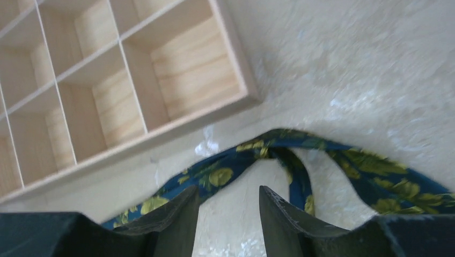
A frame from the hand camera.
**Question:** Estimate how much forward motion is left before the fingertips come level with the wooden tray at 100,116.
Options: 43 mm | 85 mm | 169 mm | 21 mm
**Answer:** 169 mm

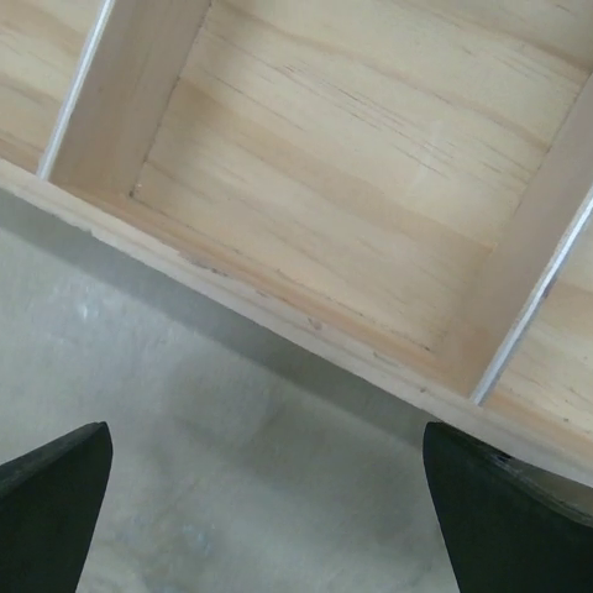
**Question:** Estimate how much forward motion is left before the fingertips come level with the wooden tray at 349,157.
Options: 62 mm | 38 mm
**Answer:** 62 mm

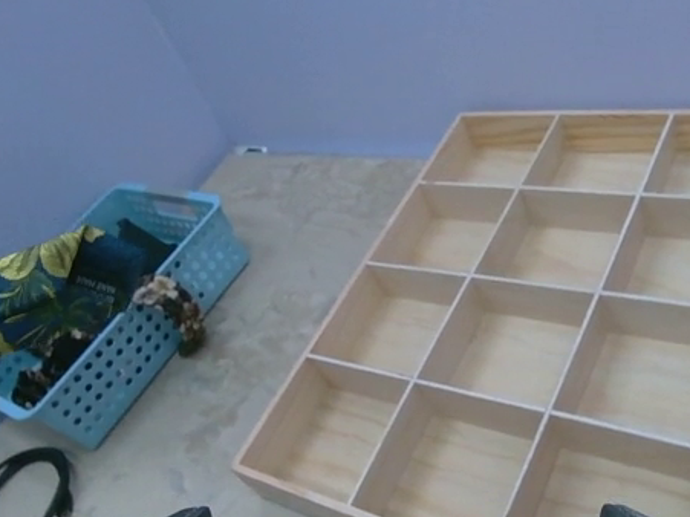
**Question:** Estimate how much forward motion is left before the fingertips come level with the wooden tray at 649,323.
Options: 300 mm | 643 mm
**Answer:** 300 mm

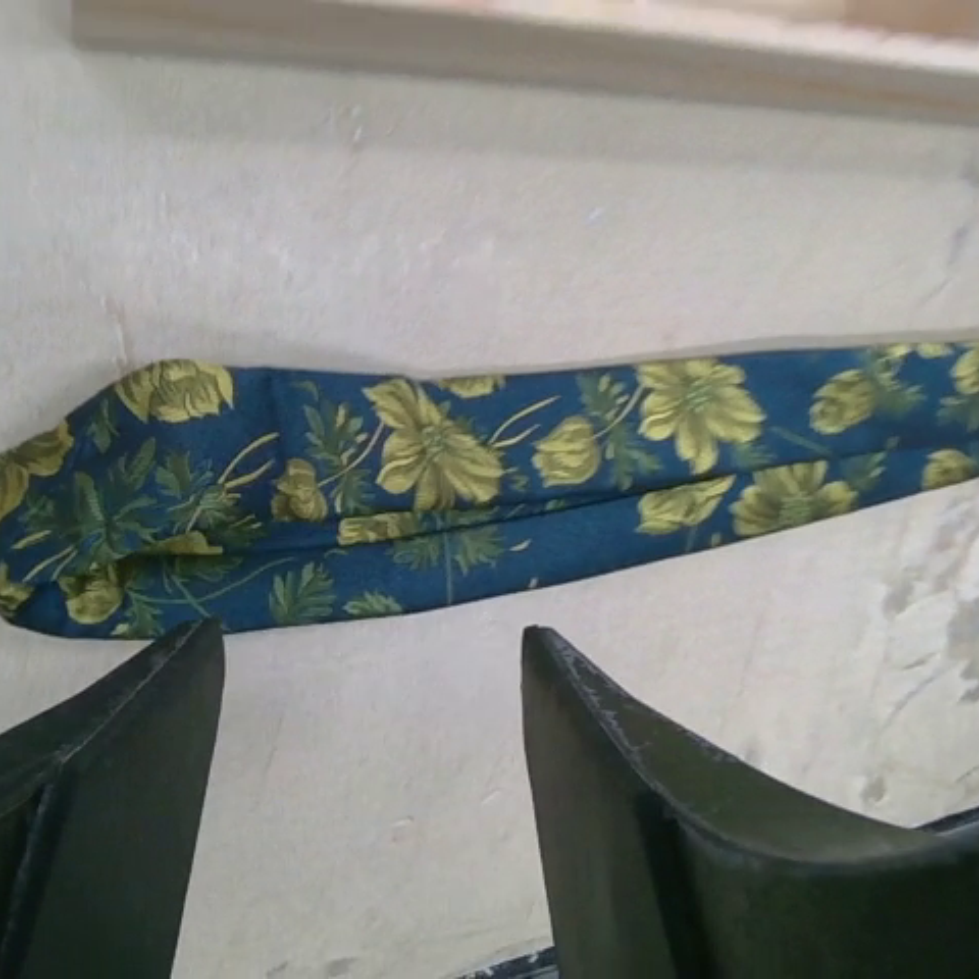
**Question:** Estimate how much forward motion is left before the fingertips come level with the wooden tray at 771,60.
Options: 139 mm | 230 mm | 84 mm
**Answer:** 139 mm

